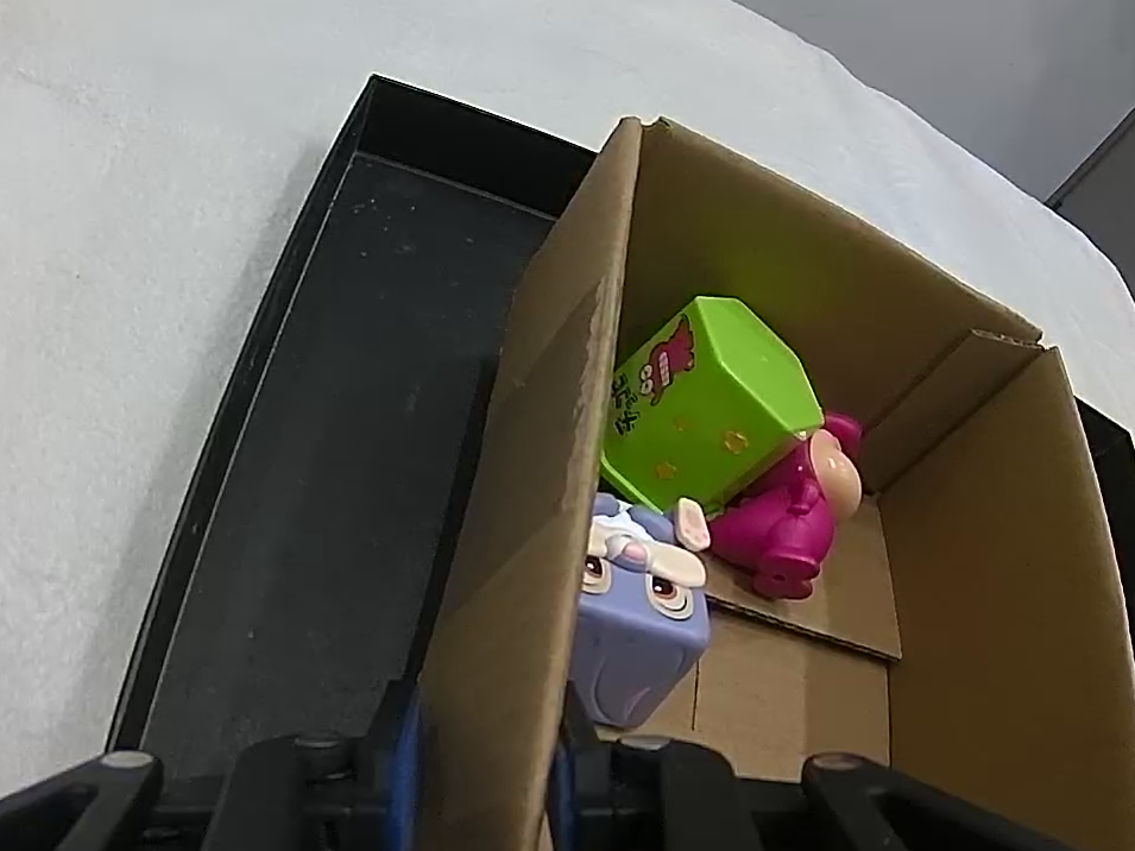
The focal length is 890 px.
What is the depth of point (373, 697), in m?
0.21
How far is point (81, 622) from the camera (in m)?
0.20
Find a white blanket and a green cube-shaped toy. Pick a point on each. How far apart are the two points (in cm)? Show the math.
White blanket: pixel (67, 37), depth ~ 31.2 cm
Green cube-shaped toy: pixel (714, 397), depth ~ 22.1 cm
Difference in the image plane ~ 29.3 cm
Depth difference = 31.2 - 22.1 = 9.1 cm
Distance = sqrt(difference in the image plane**2 + depth difference**2) = sqrt(29.3**2 + 9.1**2) = 30.7 cm
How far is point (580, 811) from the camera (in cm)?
9.8
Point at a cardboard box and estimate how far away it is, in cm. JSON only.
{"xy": [958, 643], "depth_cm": 23.8}
